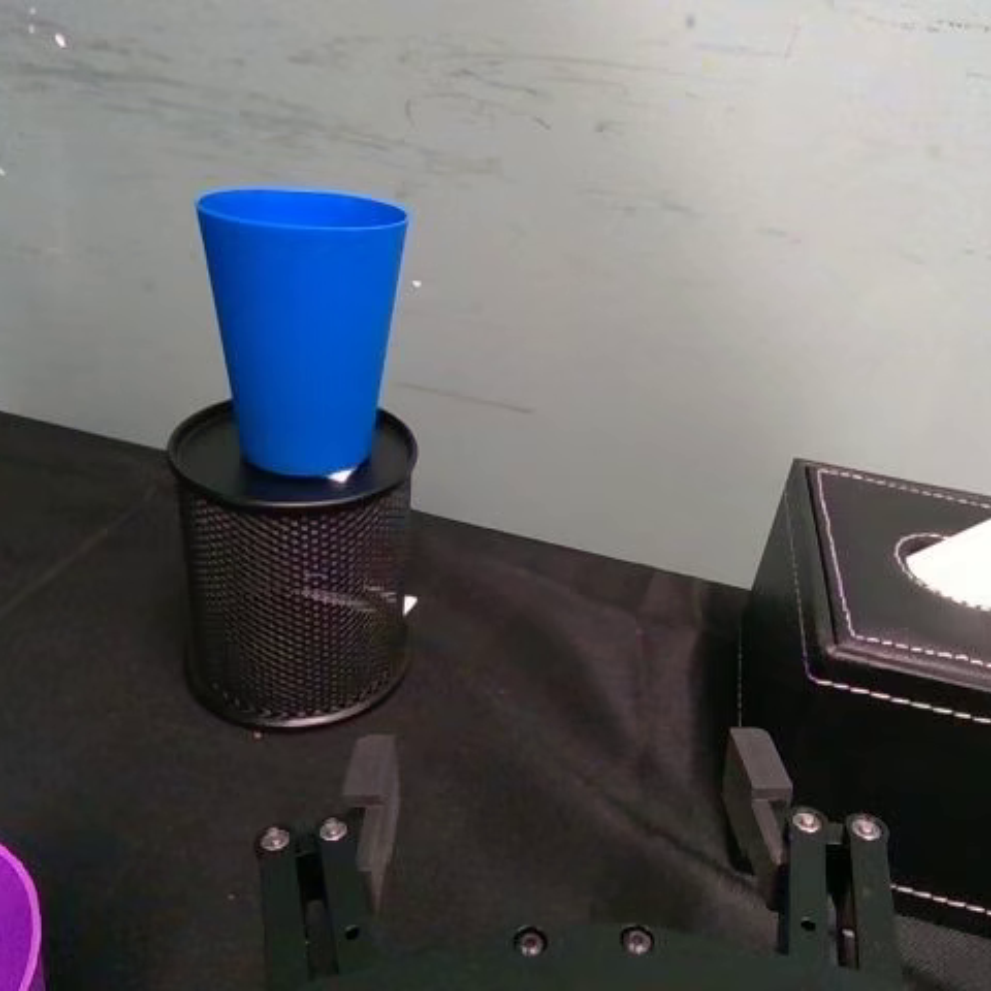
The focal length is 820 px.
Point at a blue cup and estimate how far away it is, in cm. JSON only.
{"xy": [304, 263], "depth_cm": 22.4}
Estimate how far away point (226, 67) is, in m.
0.63
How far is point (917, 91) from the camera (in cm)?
50.5
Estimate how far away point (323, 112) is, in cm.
62.1
